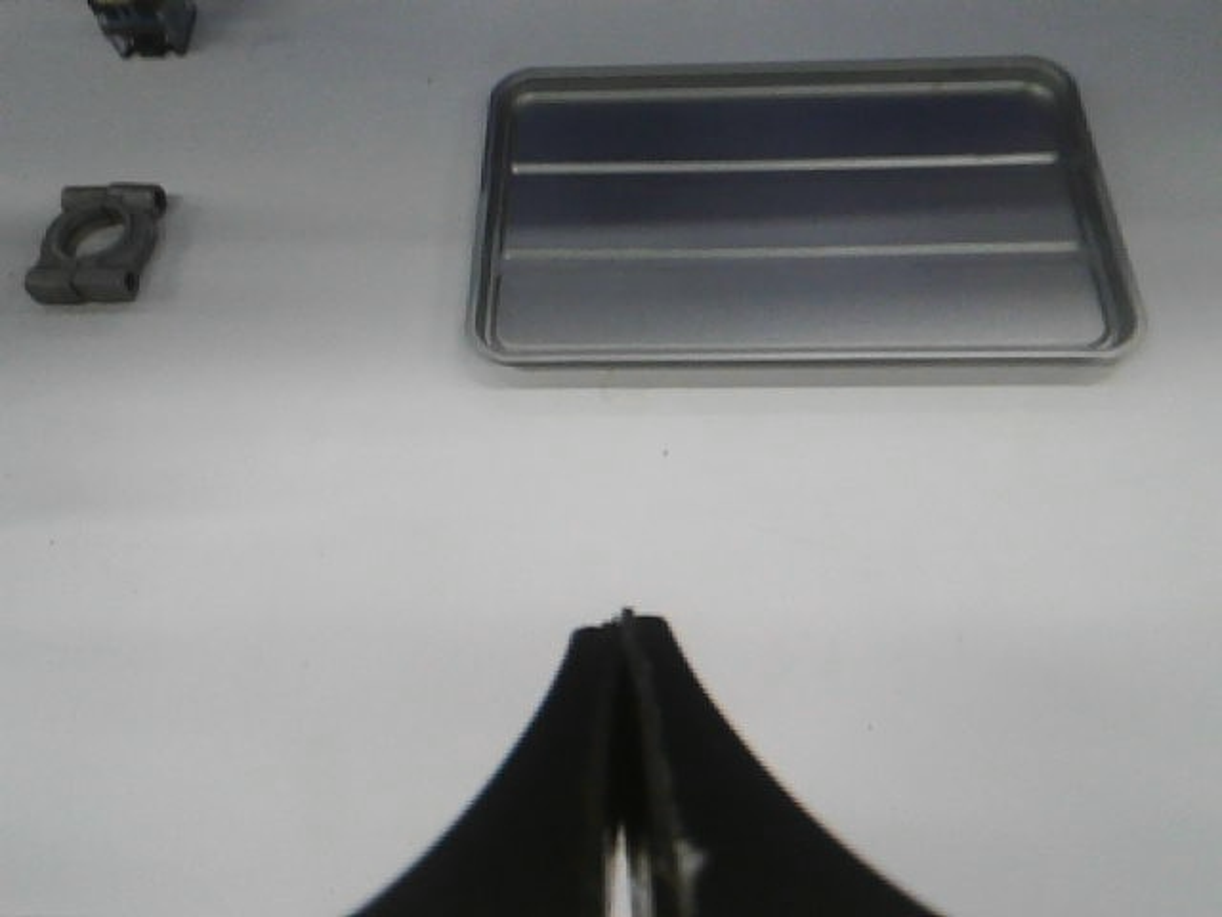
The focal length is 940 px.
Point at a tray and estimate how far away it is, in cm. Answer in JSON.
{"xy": [909, 211], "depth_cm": 36.2}
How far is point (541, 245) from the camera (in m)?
0.363
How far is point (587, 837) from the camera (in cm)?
7.1
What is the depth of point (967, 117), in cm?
38.2
